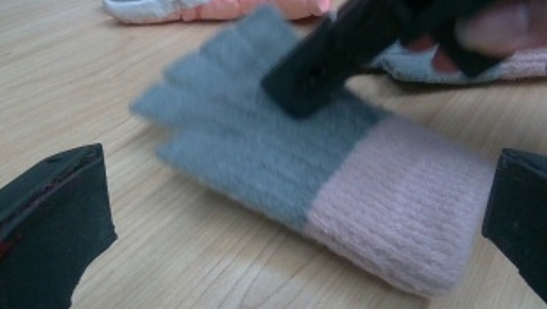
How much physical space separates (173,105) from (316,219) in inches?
3.46

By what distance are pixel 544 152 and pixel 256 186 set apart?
145 mm

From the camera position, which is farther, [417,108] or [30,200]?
[417,108]

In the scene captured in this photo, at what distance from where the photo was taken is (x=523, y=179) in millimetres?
80

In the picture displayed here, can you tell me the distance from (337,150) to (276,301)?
6.5cm

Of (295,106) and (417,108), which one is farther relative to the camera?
(417,108)

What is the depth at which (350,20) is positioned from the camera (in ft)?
0.403

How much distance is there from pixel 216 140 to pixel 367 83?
12.2 cm

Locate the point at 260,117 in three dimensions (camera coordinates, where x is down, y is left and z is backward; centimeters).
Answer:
(-1.7, 0.6, -17.1)

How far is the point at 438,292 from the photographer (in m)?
0.128

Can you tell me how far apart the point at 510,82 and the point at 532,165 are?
0.635 feet

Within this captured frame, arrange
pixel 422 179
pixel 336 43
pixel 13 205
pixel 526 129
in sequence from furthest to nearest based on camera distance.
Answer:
1. pixel 526 129
2. pixel 422 179
3. pixel 336 43
4. pixel 13 205

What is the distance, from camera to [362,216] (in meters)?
0.142

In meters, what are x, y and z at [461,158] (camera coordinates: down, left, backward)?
(0.001, -0.080, -0.165)

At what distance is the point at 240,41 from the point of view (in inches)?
7.91

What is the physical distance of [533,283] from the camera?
0.261 ft

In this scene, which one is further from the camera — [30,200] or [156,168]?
[156,168]

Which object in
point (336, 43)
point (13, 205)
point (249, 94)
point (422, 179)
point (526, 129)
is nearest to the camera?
point (13, 205)

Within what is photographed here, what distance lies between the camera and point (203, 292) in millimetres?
138

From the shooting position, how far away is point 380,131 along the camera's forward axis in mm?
172

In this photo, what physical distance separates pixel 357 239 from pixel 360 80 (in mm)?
135

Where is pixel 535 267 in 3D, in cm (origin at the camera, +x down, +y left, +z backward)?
(2.3, -5.3, -7.9)

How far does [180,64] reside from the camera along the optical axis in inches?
7.80
